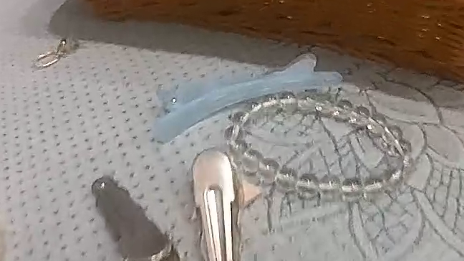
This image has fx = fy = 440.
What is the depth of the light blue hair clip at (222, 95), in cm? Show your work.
True size: about 6.6 cm
Endpoints: (159, 117), (315, 65)
Size in pixels = sqrt((315 - 159)^2 + (117 - 65)^2) = 164 px
Depth = focal length * true size / size in pixels = 440 * 6.6 / 164 = 17.7 cm
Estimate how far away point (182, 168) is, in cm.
16.4
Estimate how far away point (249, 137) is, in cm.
17.1
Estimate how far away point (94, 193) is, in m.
0.162
